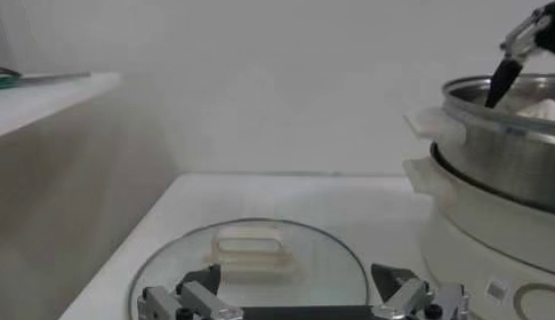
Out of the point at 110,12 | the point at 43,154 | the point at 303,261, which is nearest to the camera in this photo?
the point at 303,261

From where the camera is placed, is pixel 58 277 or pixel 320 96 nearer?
pixel 320 96

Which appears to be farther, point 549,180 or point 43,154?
point 43,154

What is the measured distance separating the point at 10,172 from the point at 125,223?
267 mm

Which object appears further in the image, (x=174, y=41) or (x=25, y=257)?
(x=25, y=257)

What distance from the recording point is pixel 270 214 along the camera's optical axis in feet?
1.993

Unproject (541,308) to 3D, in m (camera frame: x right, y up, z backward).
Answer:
(0.234, -0.130, -0.321)

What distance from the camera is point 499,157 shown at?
1.056ft

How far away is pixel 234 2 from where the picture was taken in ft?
2.153

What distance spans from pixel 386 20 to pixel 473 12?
140 millimetres

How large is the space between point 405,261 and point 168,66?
0.528 m

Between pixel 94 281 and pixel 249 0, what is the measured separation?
1.637ft

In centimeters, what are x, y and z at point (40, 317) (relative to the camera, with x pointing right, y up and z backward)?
(-62.7, -41.4, -95.9)

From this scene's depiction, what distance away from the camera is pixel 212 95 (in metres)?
0.718

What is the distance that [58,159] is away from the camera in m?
0.792

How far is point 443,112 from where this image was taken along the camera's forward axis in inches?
15.59

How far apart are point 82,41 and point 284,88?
0.383m

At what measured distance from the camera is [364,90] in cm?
68.9

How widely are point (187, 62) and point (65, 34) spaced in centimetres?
23.1

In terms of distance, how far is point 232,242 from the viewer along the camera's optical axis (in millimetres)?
444

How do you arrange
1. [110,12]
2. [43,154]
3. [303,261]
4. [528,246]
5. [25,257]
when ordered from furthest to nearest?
1. [25,257]
2. [43,154]
3. [110,12]
4. [303,261]
5. [528,246]

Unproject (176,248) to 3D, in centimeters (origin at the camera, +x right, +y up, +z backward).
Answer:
(-14.1, -12.4, -51.8)

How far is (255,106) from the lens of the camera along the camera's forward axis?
0.718 m
